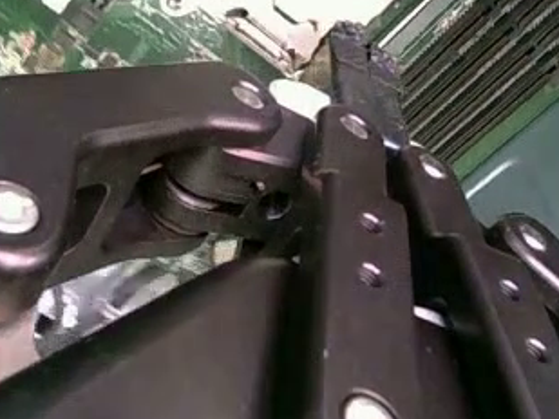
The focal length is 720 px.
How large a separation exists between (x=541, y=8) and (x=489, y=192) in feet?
0.213

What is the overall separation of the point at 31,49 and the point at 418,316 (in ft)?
0.622

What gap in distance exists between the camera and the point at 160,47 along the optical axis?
23.6 centimetres

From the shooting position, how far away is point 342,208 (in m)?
0.093

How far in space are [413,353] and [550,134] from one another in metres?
0.180

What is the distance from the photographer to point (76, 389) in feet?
0.207

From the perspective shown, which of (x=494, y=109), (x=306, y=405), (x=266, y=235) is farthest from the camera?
(x=494, y=109)

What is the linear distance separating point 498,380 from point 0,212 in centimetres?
5.5

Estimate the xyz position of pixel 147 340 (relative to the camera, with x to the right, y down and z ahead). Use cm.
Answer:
(-1.3, 1.2, 7.1)

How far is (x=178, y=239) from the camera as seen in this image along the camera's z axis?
11.0 centimetres

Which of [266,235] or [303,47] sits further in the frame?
[303,47]

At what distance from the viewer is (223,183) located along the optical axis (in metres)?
0.109

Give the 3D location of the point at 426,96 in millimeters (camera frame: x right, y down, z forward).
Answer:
(49, -38, 237)

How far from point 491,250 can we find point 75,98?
0.060 metres

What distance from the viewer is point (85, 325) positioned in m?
0.330

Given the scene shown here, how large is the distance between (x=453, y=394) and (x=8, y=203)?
53mm

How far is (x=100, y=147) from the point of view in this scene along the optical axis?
8.7 centimetres

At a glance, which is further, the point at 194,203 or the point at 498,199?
the point at 498,199

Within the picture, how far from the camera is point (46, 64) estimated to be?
243 mm

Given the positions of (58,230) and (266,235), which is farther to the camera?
(266,235)

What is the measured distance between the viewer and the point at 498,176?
0.247 meters

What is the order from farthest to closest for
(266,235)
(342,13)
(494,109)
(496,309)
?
(494,109) → (342,13) → (266,235) → (496,309)

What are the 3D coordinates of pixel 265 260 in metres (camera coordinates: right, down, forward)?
(-0.002, 0.006, 0.089)
